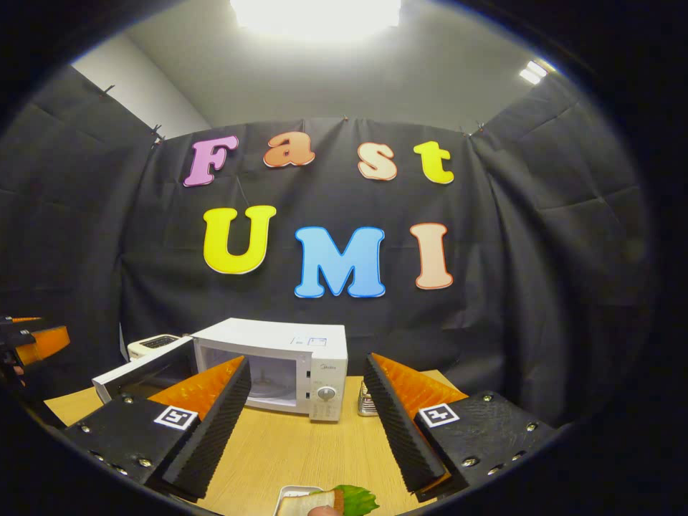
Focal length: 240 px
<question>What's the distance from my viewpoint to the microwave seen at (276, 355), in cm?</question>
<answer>Approximately 46.9 cm</answer>
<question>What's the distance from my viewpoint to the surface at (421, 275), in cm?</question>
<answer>Approximately 89.2 cm</answer>
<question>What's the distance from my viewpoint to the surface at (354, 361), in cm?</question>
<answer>Approximately 81.4 cm</answer>
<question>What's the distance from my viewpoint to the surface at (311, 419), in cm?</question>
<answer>Approximately 44.5 cm</answer>
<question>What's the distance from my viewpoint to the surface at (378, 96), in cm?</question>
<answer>Approximately 179.0 cm</answer>
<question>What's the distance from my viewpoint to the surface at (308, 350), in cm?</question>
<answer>Approximately 47.5 cm</answer>
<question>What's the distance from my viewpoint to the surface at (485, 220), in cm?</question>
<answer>Approximately 91.1 cm</answer>
